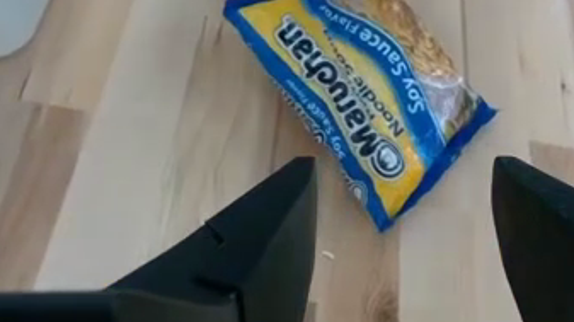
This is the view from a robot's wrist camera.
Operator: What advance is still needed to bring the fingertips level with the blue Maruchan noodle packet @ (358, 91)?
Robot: That'd be 174 millimeters.
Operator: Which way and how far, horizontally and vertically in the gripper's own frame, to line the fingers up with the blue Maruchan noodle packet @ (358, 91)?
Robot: Move 9 millimeters left and 45 millimeters down.
